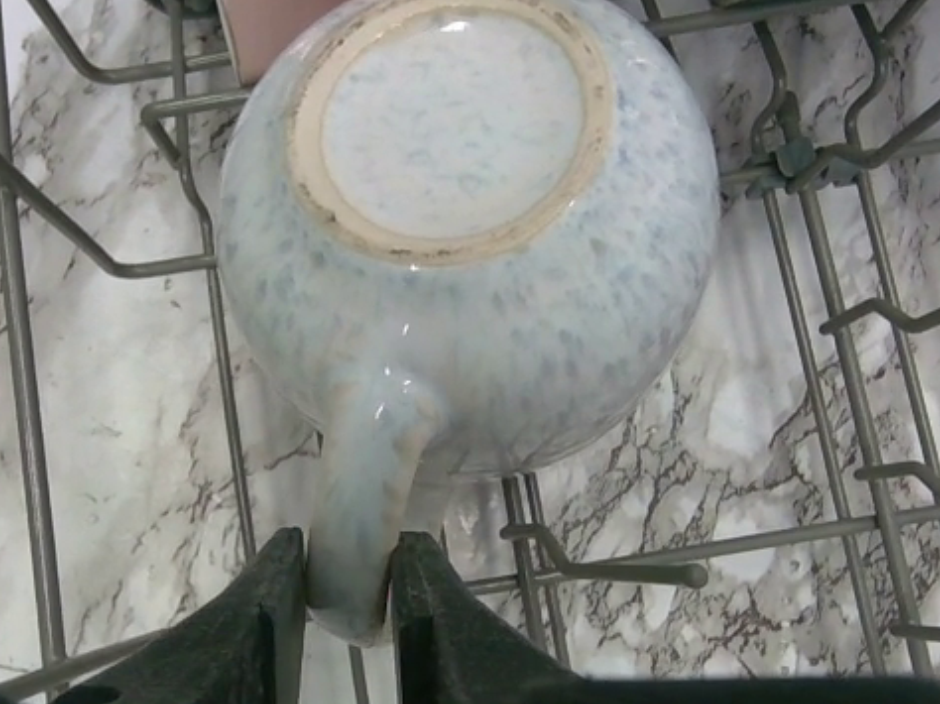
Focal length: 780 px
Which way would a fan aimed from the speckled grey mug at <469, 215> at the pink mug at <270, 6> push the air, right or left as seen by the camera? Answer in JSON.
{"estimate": "left"}
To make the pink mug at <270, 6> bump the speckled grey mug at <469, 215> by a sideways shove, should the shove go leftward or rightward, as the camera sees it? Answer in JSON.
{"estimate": "rightward"}
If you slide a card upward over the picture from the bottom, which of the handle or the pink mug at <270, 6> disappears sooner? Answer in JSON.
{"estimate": "the handle"}
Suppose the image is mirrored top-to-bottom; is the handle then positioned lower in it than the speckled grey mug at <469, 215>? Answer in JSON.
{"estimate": "no"}
